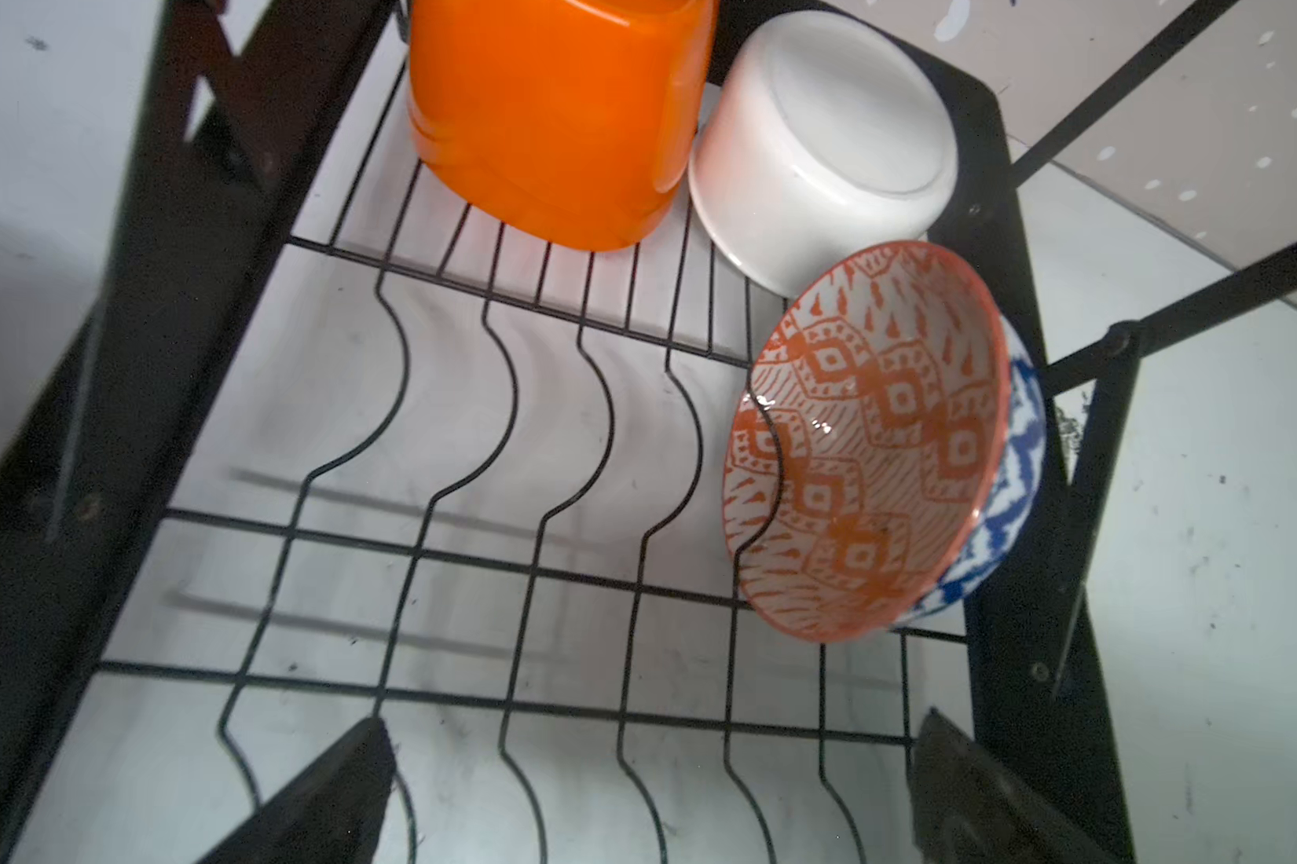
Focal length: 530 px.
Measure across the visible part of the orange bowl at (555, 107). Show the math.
True size ≈ 10.1 cm
Edge pixels: (409, 114), (699, 114)
Size in the image = 699 − 409 = 290 px
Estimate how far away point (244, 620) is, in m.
0.16
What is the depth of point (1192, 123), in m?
0.38
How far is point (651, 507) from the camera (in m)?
0.20
